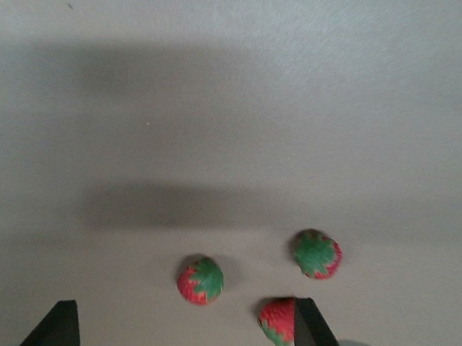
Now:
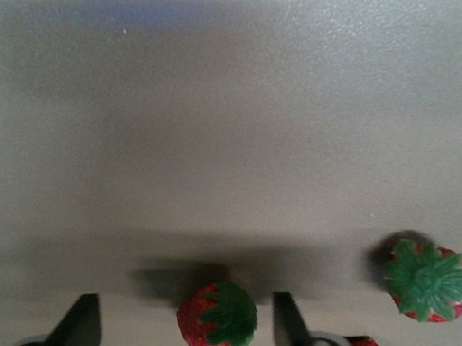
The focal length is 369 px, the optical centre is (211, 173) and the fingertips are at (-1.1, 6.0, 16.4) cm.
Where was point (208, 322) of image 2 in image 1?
[194, 282]
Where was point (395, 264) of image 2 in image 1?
[299, 246]
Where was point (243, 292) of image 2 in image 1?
[212, 265]
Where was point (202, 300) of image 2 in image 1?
[188, 268]
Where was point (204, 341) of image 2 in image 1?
[192, 293]
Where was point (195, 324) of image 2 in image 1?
[186, 284]
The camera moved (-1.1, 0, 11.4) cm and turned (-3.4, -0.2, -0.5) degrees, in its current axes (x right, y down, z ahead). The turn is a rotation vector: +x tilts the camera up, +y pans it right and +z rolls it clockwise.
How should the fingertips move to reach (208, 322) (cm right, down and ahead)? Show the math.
In image 1: (194, 282)
Lens distortion: small
Without the rotation = (194, 282) rotated by (3.4, 0.2, 0.5) degrees = (195, 258)
Parallax in y = 258 − 322 = -64 px
Pixels from centre = 258 − 173 = 85 px
Depth = (focal length × move down − pixels from centre × move ahead) ÷ parallax = (369 × 0 − 85 × 11.4) ÷ (-64) = (0 − 969) ÷ (-64) = -969 ÷ (-64) = 15.1 cm
Right of the camera = (x − centre x) × depth ÷ focal length = (208 − 211) × 15.1 ÷ 369 = -0.1 cm
Down from the camera = (y − centre y) × depth ÷ focal length = (322 − 173) × 15.1 ÷ 369 = 6.1 cm
From the fingertips = (right, down, depth) − fingertips = (-0.1, 6.1, 15.1) − (-1.1, 6.0, 16.4) = (1.0, 0.1, -1.3) cm
If I closed now, would that point be between the fingertips? yes
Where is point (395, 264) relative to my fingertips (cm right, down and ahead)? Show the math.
In image 1: (299, 246)
Lens distortion: small
Without the rotation = (299, 246) rotated by (3.4, 0.2, 0.5) degrees = (299, 224)
Parallax in x = 299 − 395 = -96 px
Pixels from centre = 299 − 211 = 88 px
Depth = (focal length × move right − pixels from centre × move ahead) ÷ parallax = (369 × (-1.1) − 88 × 11.4) ÷ (-96) = (-405.9 − 1003.2) ÷ (-96) = -1409.1 ÷ (-96) = 14.7 cm
Right of the camera = (x − centre x) × depth ÷ focal length = (395 − 211) × 14.7 ÷ 369 = 7.3 cm
Down from the camera = (y − centre y) × depth ÷ focal length = (264 − 173) × 14.7 ÷ 369 = 3.6 cm
From the fingertips = (right, down, depth) − fingertips = (7.3, 3.6, 14.7) − (-1.1, 6.0, 16.4) = (8.4, -2.4, -1.7) cm
If I closed now, would that point be between the fingertips? no
